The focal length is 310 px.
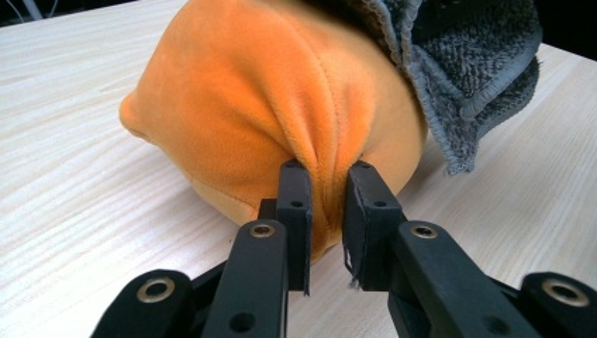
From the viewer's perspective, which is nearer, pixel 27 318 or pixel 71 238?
pixel 27 318

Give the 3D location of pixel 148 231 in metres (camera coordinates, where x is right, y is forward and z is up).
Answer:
(-0.079, 0.160, -0.033)

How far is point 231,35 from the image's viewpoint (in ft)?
0.283

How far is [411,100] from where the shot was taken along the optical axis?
119mm

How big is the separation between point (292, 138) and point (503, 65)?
0.294 ft

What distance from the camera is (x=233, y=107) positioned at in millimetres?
92

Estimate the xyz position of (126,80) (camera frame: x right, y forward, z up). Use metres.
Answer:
(-0.144, 0.253, 0.074)

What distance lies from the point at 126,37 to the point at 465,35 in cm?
31.5

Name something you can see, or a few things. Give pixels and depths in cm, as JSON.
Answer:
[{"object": "soft orange cushion", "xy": [268, 106], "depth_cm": 9.0}]

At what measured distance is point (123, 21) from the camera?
329 mm

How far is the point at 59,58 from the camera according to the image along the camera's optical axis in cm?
27.0

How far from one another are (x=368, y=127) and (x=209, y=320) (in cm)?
6.8

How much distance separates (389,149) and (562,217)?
150mm

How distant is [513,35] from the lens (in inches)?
4.49

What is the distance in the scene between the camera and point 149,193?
177mm

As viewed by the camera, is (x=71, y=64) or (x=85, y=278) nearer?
(x=85, y=278)

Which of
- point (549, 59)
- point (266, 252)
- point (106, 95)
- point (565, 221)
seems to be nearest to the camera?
point (266, 252)

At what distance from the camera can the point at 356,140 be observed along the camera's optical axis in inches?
3.64
